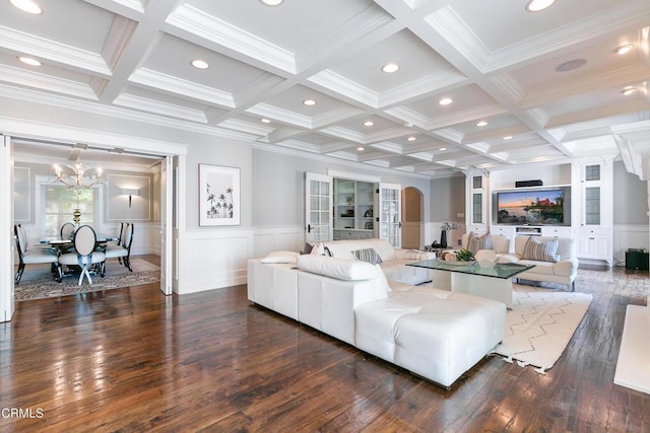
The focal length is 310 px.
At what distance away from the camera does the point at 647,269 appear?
21.2 ft

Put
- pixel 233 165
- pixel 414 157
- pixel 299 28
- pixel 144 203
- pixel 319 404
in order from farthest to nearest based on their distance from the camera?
pixel 144 203 → pixel 414 157 → pixel 233 165 → pixel 299 28 → pixel 319 404

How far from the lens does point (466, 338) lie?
2.26 meters

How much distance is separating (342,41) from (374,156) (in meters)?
4.87

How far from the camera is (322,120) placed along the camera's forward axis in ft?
15.5

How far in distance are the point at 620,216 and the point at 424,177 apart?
5058mm

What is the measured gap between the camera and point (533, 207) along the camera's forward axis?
26.9ft

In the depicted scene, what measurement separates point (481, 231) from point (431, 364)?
792 centimetres

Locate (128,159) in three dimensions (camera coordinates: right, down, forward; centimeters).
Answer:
(-541, -157, 855)

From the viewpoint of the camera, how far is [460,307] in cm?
257

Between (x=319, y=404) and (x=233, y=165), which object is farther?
(x=233, y=165)

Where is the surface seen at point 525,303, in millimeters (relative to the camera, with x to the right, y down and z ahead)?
(2715, 1182, 4207)

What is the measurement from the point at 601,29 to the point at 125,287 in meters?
6.69

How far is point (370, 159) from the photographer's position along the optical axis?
7.63 meters

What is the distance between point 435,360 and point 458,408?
11.6 inches

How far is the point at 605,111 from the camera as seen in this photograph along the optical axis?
165 inches

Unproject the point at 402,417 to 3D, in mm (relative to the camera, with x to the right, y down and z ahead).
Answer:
(469, 1213, 1875)

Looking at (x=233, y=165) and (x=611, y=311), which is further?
(x=233, y=165)

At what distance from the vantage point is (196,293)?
4.81m

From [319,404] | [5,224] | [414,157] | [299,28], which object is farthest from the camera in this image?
[414,157]

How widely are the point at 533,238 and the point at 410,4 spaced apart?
5066 millimetres

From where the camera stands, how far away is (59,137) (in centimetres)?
374

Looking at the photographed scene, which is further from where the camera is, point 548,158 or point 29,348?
point 548,158
